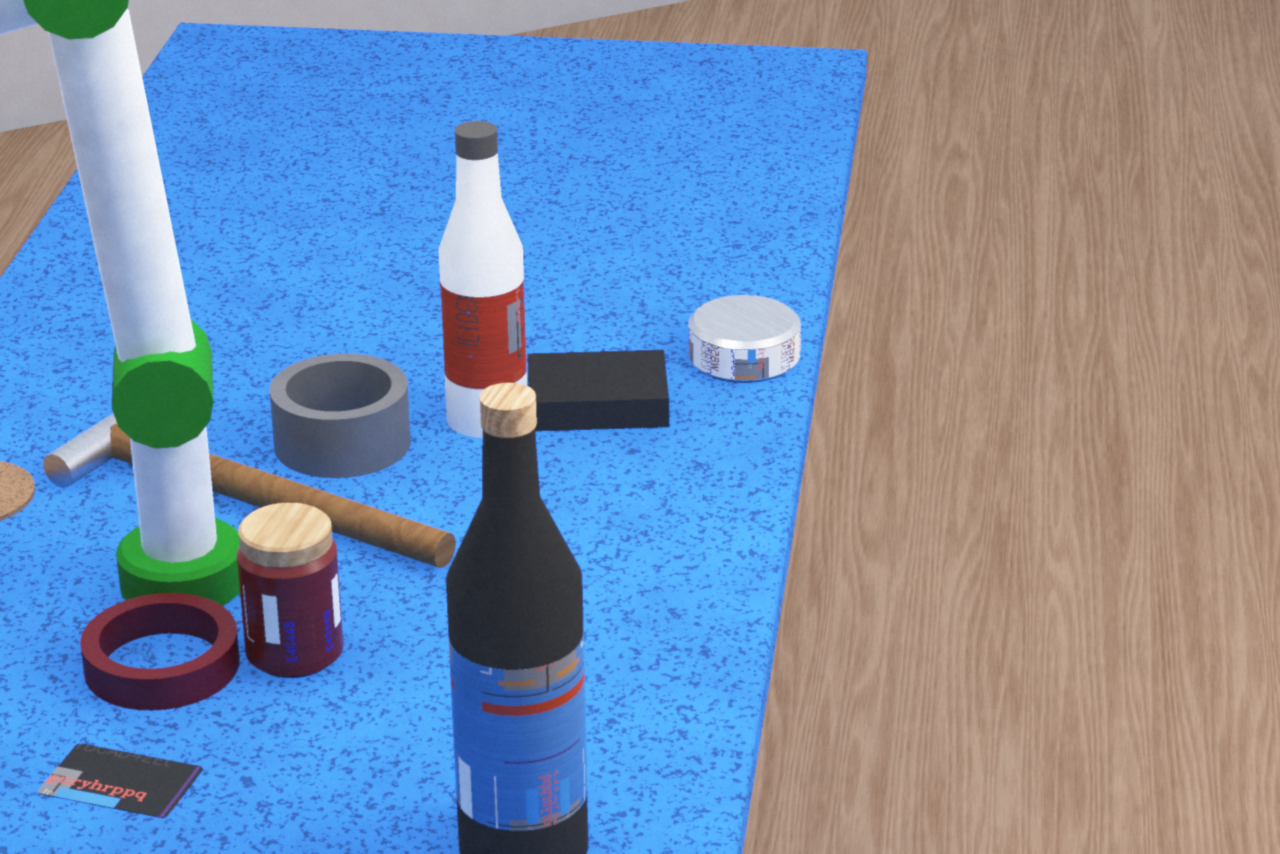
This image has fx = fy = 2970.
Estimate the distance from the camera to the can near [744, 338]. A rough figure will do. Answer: 7 feet
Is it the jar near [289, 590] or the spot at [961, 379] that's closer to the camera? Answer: The jar near [289, 590]
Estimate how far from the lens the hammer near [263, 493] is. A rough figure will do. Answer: 7 feet
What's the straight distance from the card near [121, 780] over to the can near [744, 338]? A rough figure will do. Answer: 2 feet
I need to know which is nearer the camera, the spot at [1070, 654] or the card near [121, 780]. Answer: The card near [121, 780]
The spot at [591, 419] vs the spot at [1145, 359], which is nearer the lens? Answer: The spot at [591, 419]
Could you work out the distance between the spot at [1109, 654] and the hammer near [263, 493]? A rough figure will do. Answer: 5 feet
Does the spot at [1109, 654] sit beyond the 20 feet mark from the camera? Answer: No
